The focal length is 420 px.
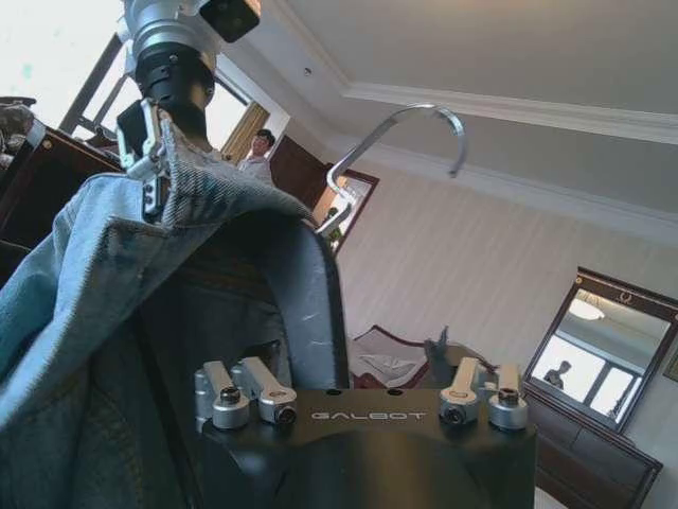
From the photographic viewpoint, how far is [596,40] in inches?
82.82

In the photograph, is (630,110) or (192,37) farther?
(630,110)

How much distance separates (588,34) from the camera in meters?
2.096

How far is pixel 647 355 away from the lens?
110.48 inches

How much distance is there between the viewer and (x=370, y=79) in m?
3.781

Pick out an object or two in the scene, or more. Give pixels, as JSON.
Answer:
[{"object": "denim", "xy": [128, 275]}, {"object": "hook", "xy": [459, 132]}]

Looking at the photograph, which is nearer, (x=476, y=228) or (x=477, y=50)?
(x=477, y=50)

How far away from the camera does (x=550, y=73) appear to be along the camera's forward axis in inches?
98.18

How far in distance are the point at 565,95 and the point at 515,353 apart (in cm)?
194.1

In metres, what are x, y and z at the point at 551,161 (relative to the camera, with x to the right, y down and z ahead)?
(1.681, -0.739, 3.190)

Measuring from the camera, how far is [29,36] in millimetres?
3480

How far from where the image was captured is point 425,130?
3.886 meters

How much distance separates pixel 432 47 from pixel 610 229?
198.3cm

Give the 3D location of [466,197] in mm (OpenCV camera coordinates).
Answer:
(1301, -585, 4077)

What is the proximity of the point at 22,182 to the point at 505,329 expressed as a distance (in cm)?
354.6

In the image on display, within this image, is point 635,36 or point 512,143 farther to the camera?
point 512,143

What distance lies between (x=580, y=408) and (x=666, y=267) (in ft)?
3.903

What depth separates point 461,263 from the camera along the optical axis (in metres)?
3.869
